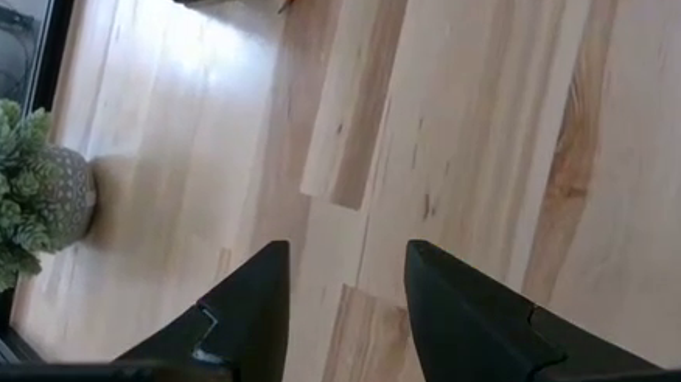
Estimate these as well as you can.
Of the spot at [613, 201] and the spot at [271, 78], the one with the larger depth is the spot at [271, 78].
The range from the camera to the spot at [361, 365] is 10 inches.
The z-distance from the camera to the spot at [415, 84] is 10 inches.
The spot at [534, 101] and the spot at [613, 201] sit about 2 inches from each other.
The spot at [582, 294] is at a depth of 8 inches.
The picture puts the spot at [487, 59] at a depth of 9 inches.
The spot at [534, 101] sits 8 inches from the camera.
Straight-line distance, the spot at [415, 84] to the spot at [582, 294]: 5 inches.
